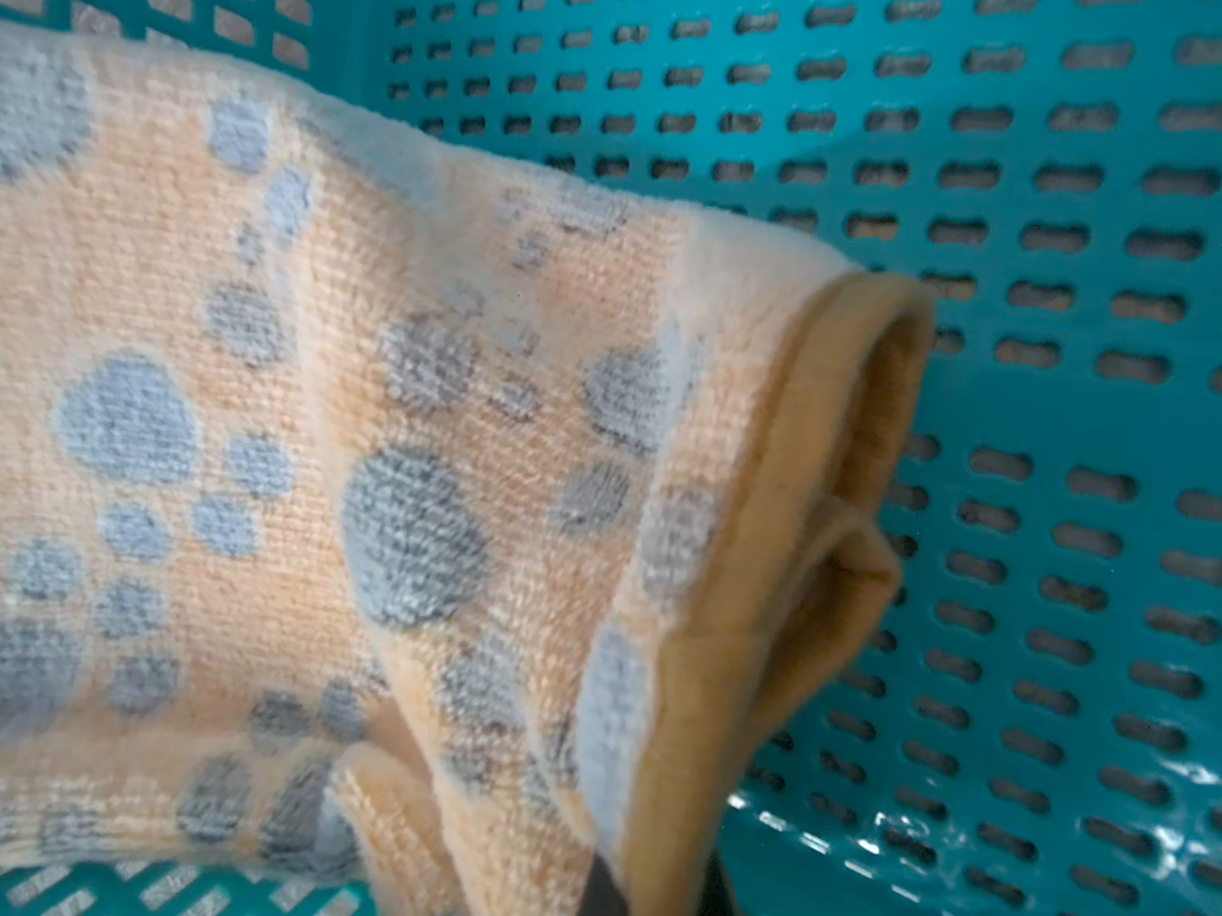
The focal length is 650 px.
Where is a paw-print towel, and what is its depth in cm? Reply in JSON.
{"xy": [164, 401], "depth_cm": 13.4}
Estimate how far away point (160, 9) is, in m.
0.19
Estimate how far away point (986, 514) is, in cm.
13.0
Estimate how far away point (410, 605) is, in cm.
10.2
